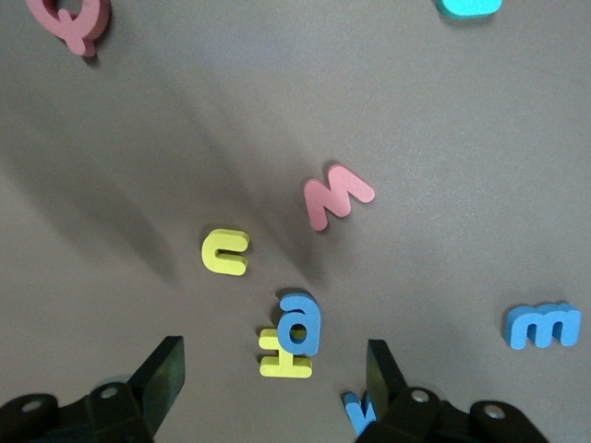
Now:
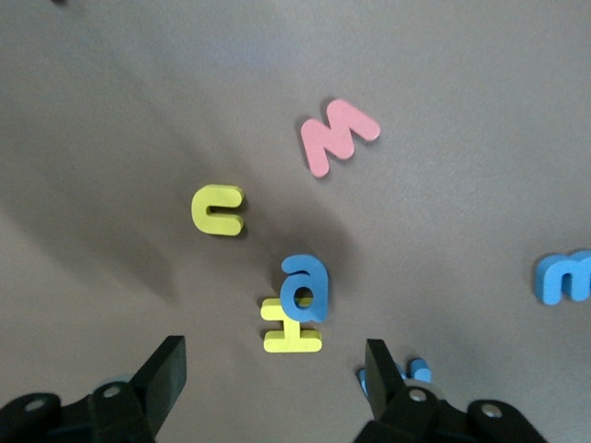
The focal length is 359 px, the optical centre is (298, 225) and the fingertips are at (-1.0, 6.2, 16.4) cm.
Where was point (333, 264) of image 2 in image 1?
[326, 304]
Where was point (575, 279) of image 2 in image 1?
[539, 329]
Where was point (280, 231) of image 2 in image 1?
[280, 271]
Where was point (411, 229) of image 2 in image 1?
[397, 277]
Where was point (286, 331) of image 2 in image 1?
[280, 359]
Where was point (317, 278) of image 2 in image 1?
[311, 317]
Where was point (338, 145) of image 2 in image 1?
[336, 205]
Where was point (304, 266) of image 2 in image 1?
[300, 305]
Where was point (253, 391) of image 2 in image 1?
[247, 407]
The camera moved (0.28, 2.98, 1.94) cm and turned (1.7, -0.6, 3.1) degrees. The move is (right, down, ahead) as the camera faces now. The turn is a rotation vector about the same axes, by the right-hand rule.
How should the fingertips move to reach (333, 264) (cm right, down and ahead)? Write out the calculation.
In image 1: (326, 304)
Lens distortion: small
With the camera's turn undone = (326, 304) rotated by (-1.7, 0.6, -3.1) degrees = (335, 314)
Shift in y = 314 - 264 = 50 px
Pixels from centre = 314 - 225 = 89 px
Depth = (focal length · move down - pixels from centre · move ahead) / shift = (359 · 2.98 - 89 · 1.94) / 50 = (1069.82 - 172.66) / 50 = 897.16 / 50 = 17.9 cm
Right of the camera = (x - centre x) · depth / focal length = (333 - 298) · 17.9 / 359 = 1.7 cm
Down from the camera = (y - centre y) · depth / focal length = (264 - 225) · 17.9 / 359 = 1.9 cm
From the fingertips = (right, down, depth) - fingertips = (1.7, 1.9, 17.9) - (-1.0, 6.2, 16.4) = (2.7, -4.3, 1.5) cm
Between the fingers? no
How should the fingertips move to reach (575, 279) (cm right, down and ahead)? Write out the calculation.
In image 1: (539, 329)
Lens distortion: small
With the camera's turn undone = (539, 329) rotated by (-1.7, 0.6, -3.1) degrees = (552, 328)
Shift in y = 328 - 279 = 49 px
Pixels from centre = 328 - 225 = 103 px
Depth = (focal length · move down - pixels from centre · move ahead) / shift = (359 · 2.98 - 103 · 1.94) / 49 = (1069.82 - 199.82) / 49 = 870 / 49 = 17.8 cm
Right of the camera ≈ 13.9 cm
Down from the camera ≈ 2.7 cm
From the fingertips = (right, down, depth) - fingertips = (13.9, 2.7, 17.8) - (-1.0, 6.2, 16.4) = (14.9, -3.5, 1.4) cm
Between the fingers? no
